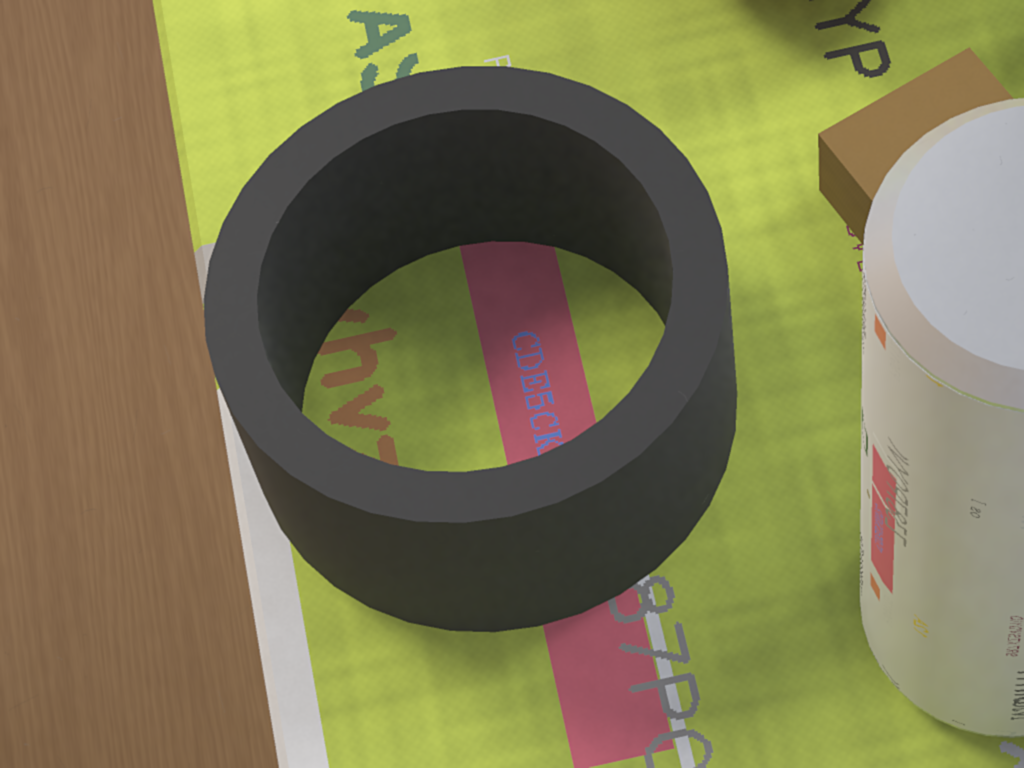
**Who's closer to the camera, the point at x=744, y=454 or the point at x=1004, y=110?**
point at x=1004, y=110

**is the camera less than 0.3 m away from the point at x=660, y=549**
No.

**Please tell me the depth of the point at x=422, y=169 as seen from the camera. Use m. Number only.**
0.545

**How far back from the point at x=527, y=144 is the point at x=162, y=324 along the optical axis? Use m. Number only.**
0.973

**Tell me how far into the scene the point at x=997, y=673 sits, measured from the camera. Use m. Number only.**
0.481

